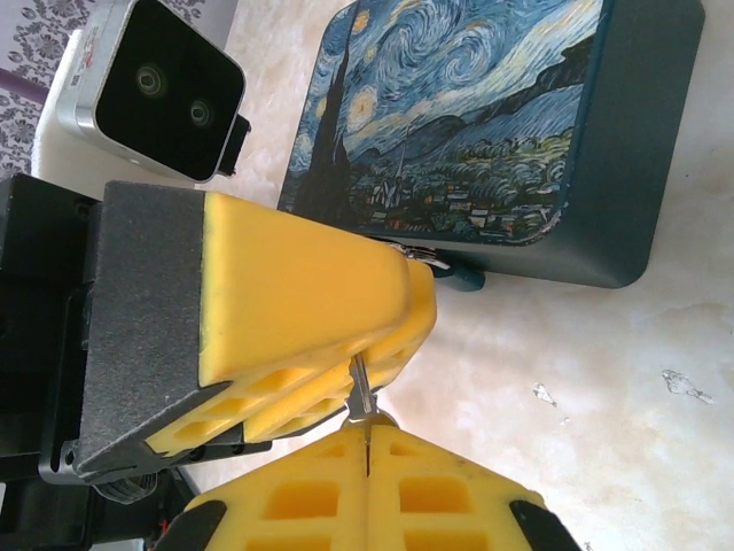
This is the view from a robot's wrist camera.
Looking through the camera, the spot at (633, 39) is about 14 cm away.
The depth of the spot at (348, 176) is 21 cm.
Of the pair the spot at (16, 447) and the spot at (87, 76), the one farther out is the spot at (87, 76).
